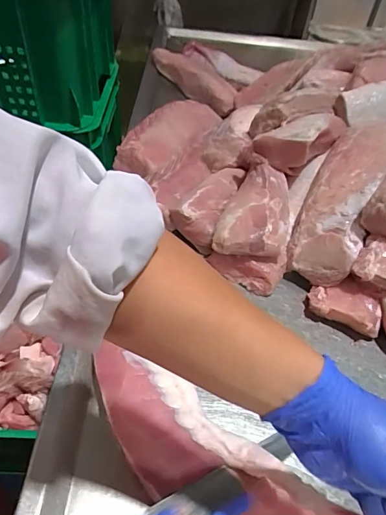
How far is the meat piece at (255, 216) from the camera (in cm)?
74.5
